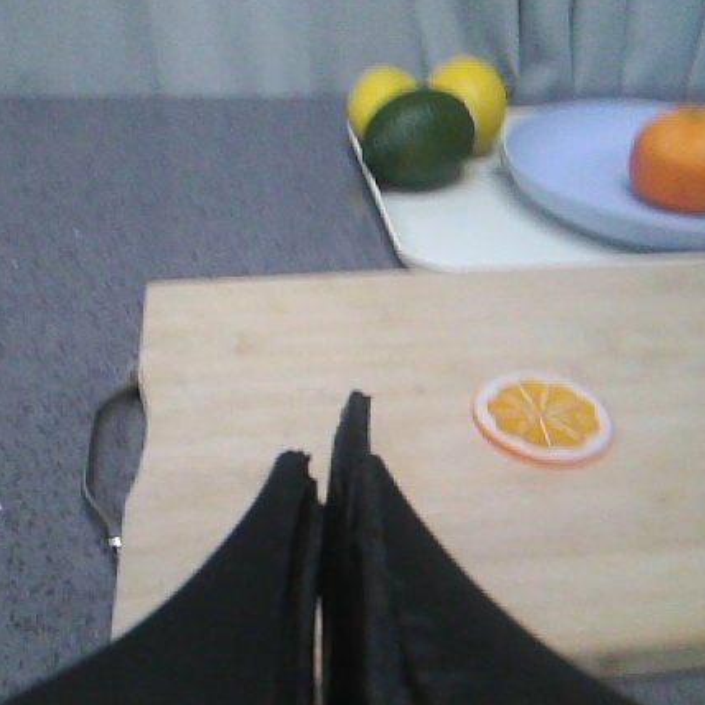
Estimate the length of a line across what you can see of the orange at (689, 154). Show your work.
True span: about 7.0 cm
Edges: (689, 106), (689, 211)
Span in the image = 211 - 106 = 105 px
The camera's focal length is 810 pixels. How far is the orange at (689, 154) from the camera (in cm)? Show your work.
Distance from the camera = focal length * true span / span in the image = 810 * 7.0 / 105 = 54.0 cm
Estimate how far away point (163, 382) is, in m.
0.358
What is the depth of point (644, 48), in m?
0.786
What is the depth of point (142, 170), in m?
0.608
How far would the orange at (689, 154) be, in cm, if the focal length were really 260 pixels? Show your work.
Distance from the camera = focal length * true span / span in the image = 260 * 7.0 / 105 = 17.3 cm
